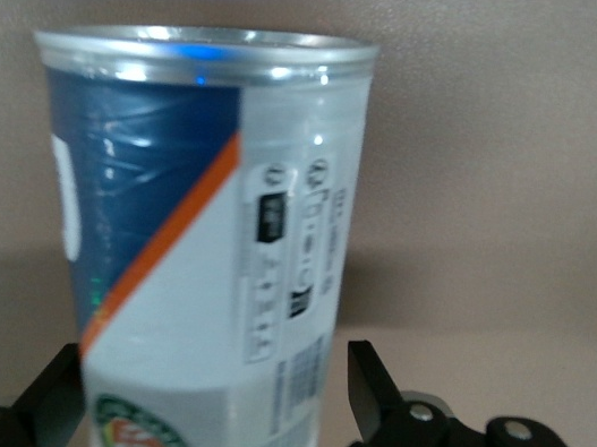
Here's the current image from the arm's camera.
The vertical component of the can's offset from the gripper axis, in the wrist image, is 5.5 centimeters up.
